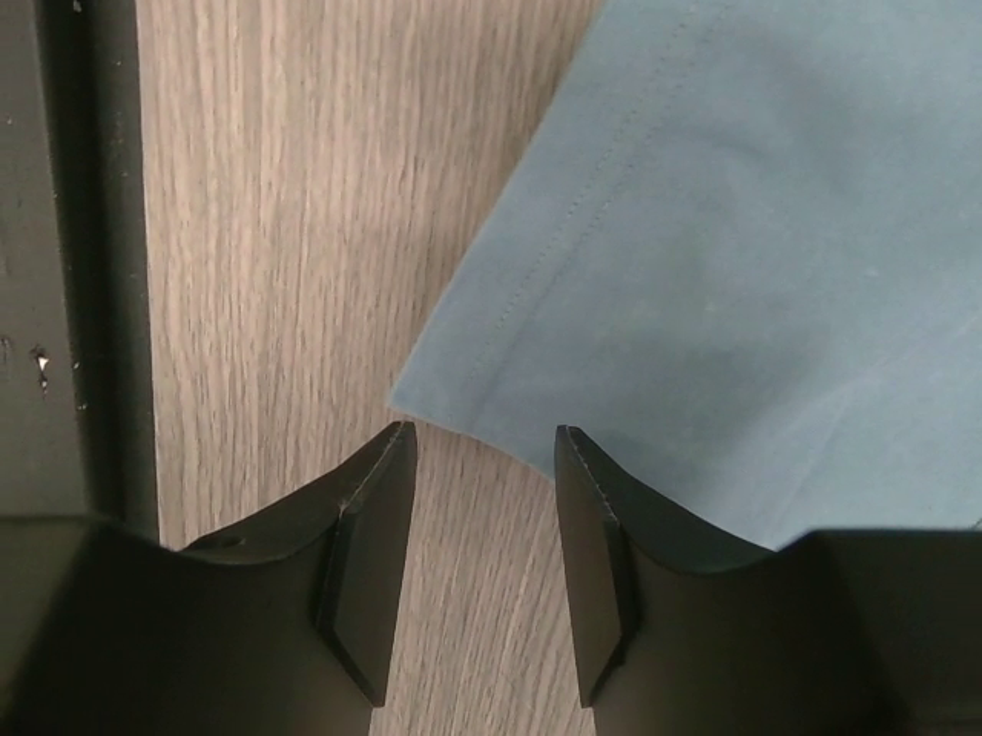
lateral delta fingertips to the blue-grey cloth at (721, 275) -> 63 mm to the right to line up with the blue-grey cloth at (721, 275).
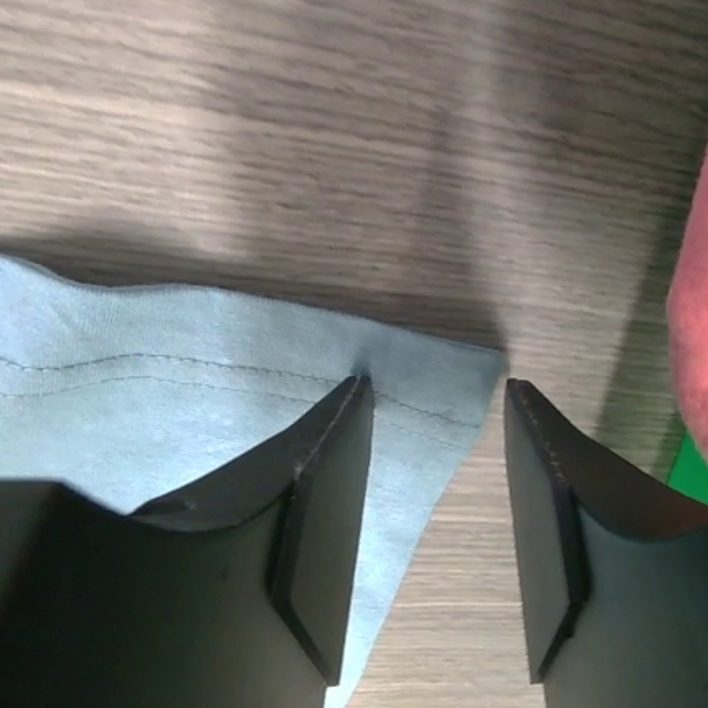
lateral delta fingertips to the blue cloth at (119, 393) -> 69 mm to the left to line up with the blue cloth at (119, 393).
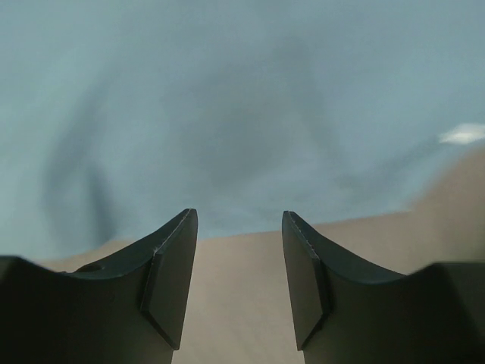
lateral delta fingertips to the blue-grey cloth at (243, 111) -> 2 mm to the right to line up with the blue-grey cloth at (243, 111).
